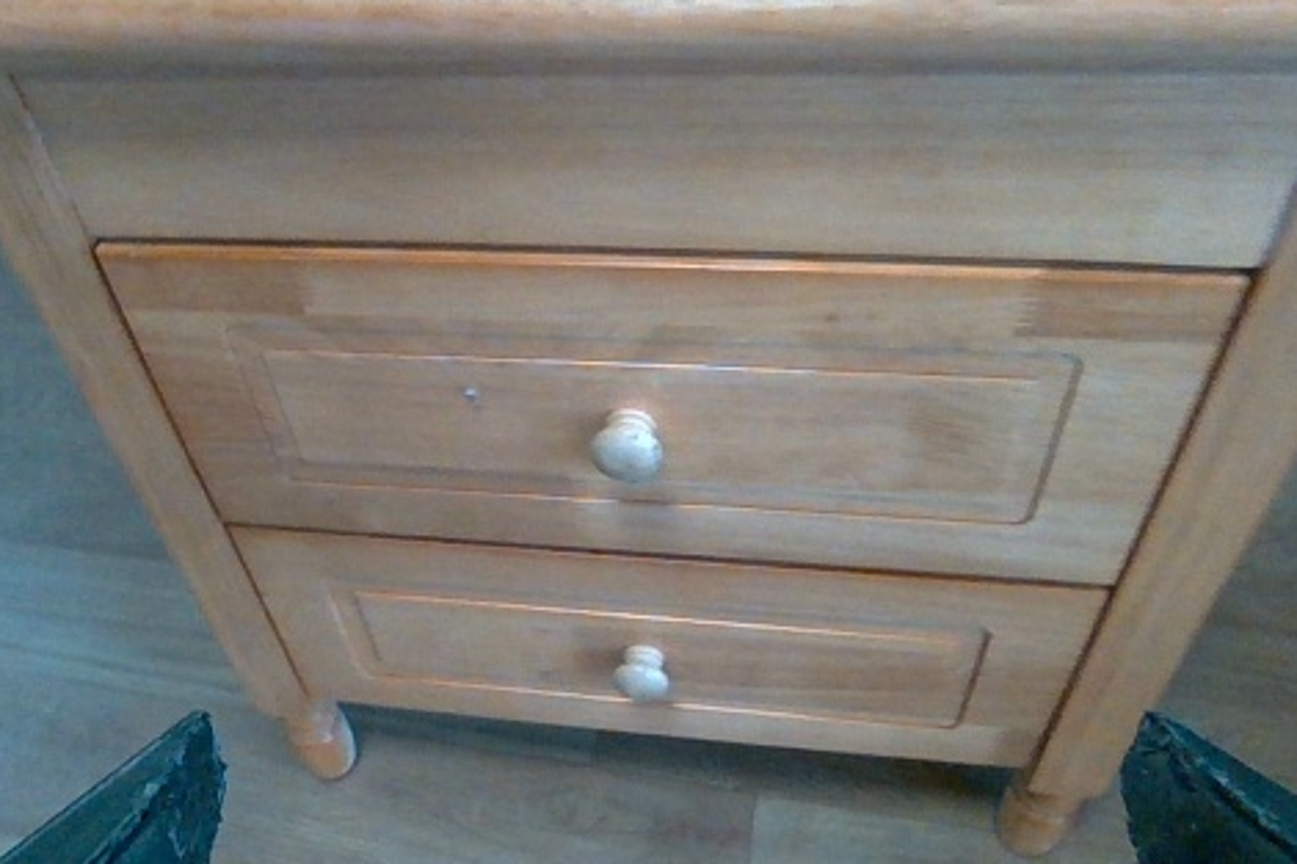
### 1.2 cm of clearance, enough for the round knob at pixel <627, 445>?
nope

